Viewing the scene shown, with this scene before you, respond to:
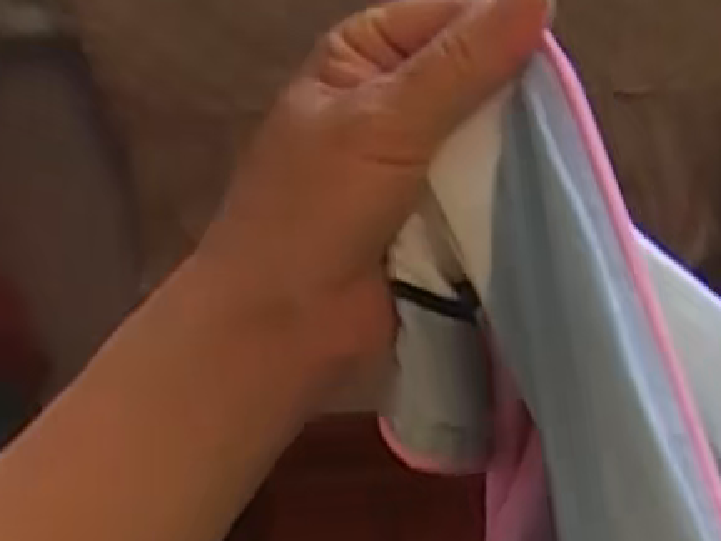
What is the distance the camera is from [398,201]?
329mm

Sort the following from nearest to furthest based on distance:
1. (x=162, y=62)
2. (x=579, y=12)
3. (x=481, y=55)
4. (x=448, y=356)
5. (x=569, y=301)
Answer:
(x=569, y=301) < (x=481, y=55) < (x=448, y=356) < (x=579, y=12) < (x=162, y=62)

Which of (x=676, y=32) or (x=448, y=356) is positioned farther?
(x=676, y=32)

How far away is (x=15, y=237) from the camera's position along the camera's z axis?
3.740 feet

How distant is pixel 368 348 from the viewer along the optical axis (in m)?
0.35

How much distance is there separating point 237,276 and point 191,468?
0.209 feet

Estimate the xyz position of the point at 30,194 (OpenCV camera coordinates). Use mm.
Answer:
(-291, -68, 1116)

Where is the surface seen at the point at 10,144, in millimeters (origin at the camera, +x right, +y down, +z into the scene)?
(-301, -110, 1086)

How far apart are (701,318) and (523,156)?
0.275ft

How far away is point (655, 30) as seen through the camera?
3.021 ft

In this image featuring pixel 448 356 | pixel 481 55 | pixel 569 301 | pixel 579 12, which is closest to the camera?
pixel 569 301

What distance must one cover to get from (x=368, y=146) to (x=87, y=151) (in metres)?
0.80

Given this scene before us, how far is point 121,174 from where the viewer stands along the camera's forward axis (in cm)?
108.9

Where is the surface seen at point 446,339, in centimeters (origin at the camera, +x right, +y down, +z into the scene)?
(2.5, 2.0, 35.0)

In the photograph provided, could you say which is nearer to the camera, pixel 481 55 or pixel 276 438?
pixel 481 55

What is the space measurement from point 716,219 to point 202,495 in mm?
767

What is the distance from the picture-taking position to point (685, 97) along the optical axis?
0.97 m

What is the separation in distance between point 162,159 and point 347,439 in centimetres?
30.9

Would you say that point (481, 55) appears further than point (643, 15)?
No

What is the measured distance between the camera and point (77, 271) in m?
1.15

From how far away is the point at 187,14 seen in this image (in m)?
0.98

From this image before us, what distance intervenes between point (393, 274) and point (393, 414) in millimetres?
51

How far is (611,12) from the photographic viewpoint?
0.91 m
